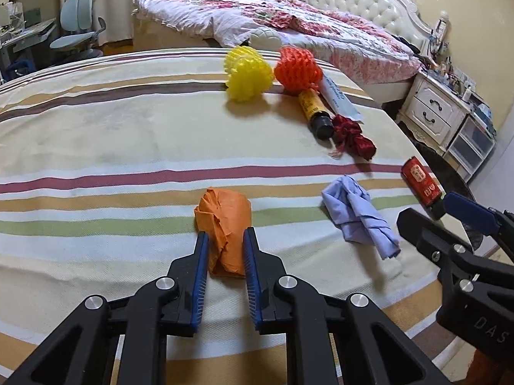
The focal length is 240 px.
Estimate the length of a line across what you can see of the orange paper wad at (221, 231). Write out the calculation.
Real size ~ 5.0 cm
Edge pixels: (218, 276), (224, 188)
Apparent size = sqrt((224 - 218)**2 + (276 - 188)**2) = 88 px
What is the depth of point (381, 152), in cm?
22.0
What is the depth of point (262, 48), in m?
0.551
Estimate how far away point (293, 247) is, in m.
0.138
